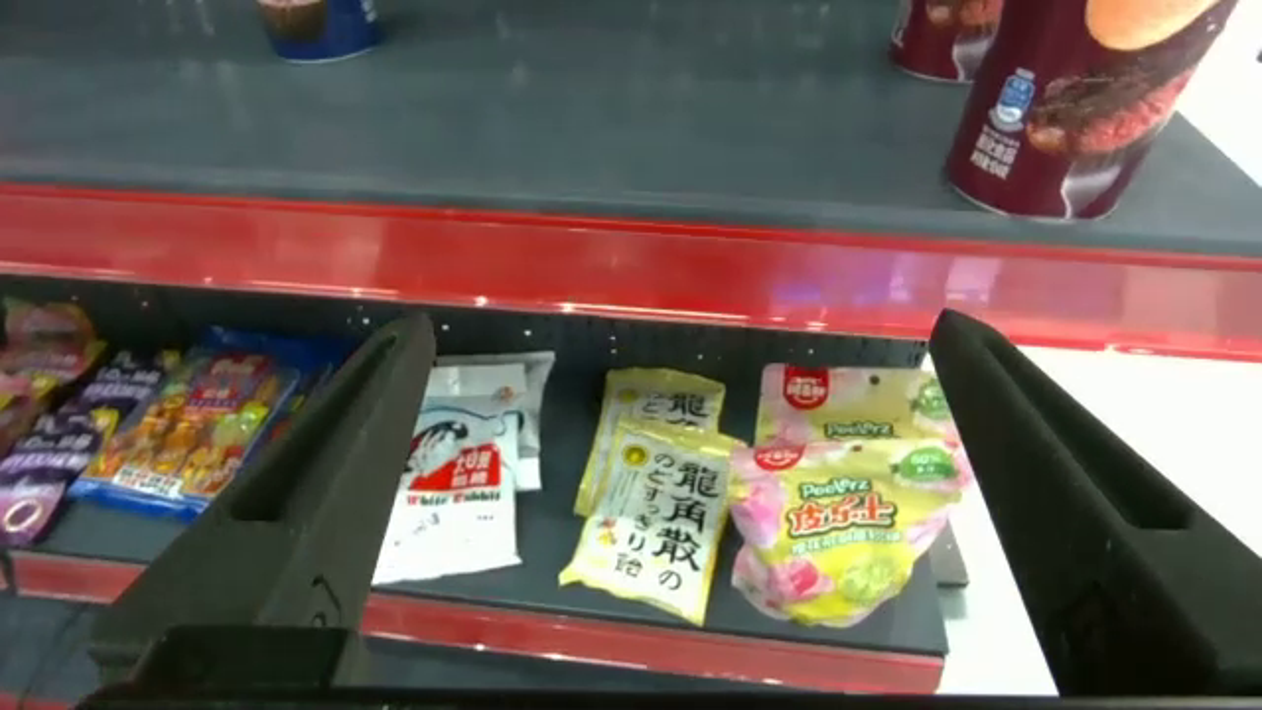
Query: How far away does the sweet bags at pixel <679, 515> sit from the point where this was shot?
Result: That's 61 centimeters.
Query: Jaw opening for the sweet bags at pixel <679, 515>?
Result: The sweet bags at pixel <679, 515>: about 12 centimeters.
